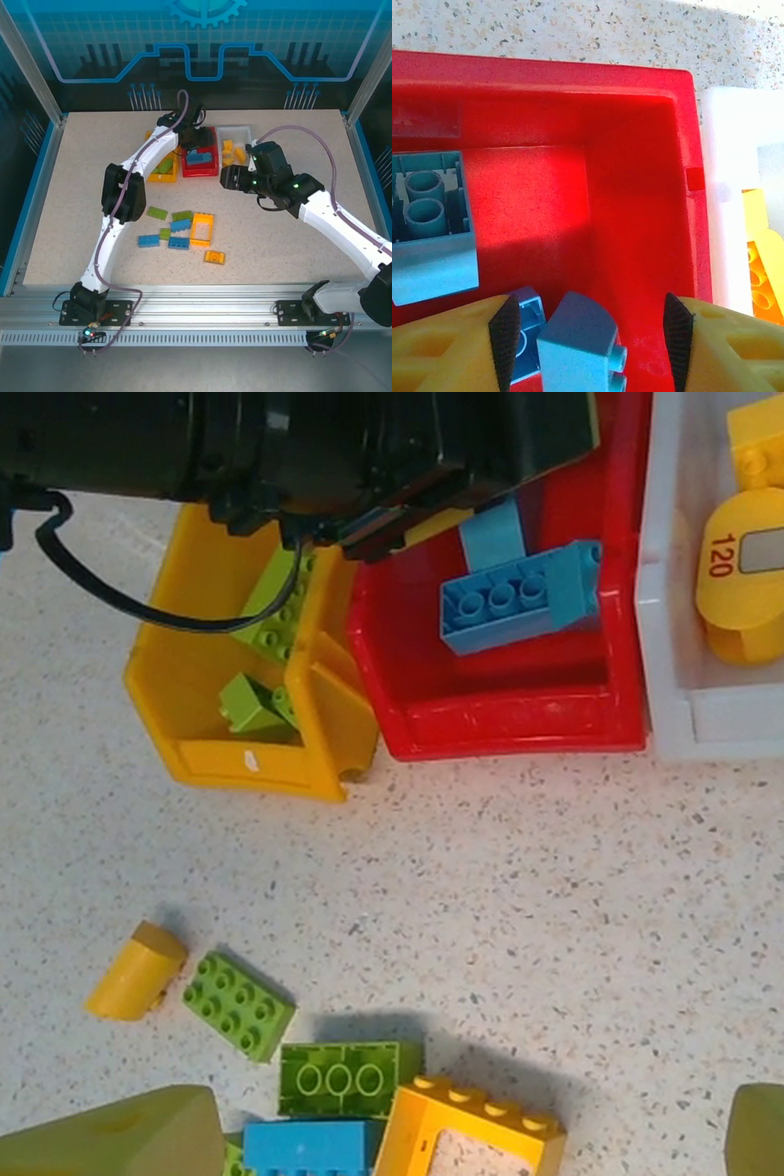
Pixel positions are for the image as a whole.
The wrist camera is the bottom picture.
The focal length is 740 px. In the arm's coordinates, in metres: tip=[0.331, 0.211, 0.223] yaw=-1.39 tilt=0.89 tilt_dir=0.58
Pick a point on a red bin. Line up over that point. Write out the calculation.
Red bin: pixel (496, 711)
Going straight down, the gripper lands at: (717, 1108)
Error right in the image ~ -0.063 m
Error up in the image ~ 0.160 m
Image right, in the arm's axes = (cos(yaw), sin(yaw)) = (cos(-1.39), sin(-1.39)) = (0.180, -0.984)
Image up, in the arm's axes = (-sin(yaw), cos(yaw)) = (0.984, 0.180)
Move = error right * image right + error up * image up = -0.063 * (0.180, -0.984) + 0.160 * (0.984, 0.180) = (0.146, 0.091) m
New position = tip + move = (0.331, 0.211) + (0.146, 0.091) = (0.477, 0.302) m
Distance to move = sqrt(0.146**2 + 0.091**2) = 0.172 m
Lined up to begin with (within 0.02 m)? 0.172 >= 0.02, so no
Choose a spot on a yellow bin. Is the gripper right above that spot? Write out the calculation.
Yellow bin: pixel (197, 748)
Going straight down, the gripper lands at: (717, 1108)
Error right in the image ~ -0.234 m
Error up in the image ~ 0.182 m
Image right, in the arm's axes = (cos(yaw), sin(yaw)) = (cos(-1.39), sin(-1.39)) = (0.180, -0.984)
Image up, in the arm's axes = (-sin(yaw), cos(yaw)) = (0.984, 0.180)
Move = error right * image right + error up * image up = -0.234 * (0.180, -0.984) + 0.182 * (0.984, 0.180) = (0.137, 0.263) m
New position = tip + move = (0.331, 0.211) + (0.137, 0.263) = (0.468, 0.474) m
Distance to move = sqrt(0.137**2 + 0.263**2) = 0.297 m
Lined up (within 0.02 m)? 0.297 >= 0.02, so no
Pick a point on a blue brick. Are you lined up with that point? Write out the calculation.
Blue brick: pixel (519, 594)
Going straight down, the gripper lands at: (717, 1108)
Error right in the image ~ -0.058 m
Error up in the image ~ 0.231 m
Image right, in the arm's axes = (cos(yaw), sin(yaw)) = (cos(-1.39), sin(-1.39)) = (0.180, -0.984)
Image up, in the arm's axes = (-sin(yaw), cos(yaw)) = (0.984, 0.180)
Move = error right * image right + error up * image up = -0.058 * (0.180, -0.984) + 0.231 * (0.984, 0.180) = (0.217, 0.099) m
New position = tip + move = (0.331, 0.211) + (0.217, 0.099) = (0.548, 0.310) m
Distance to move = sqrt(0.217**2 + 0.099**2) = 0.239 m
Lined up (within 0.02 m)? 0.239 >= 0.02, so no
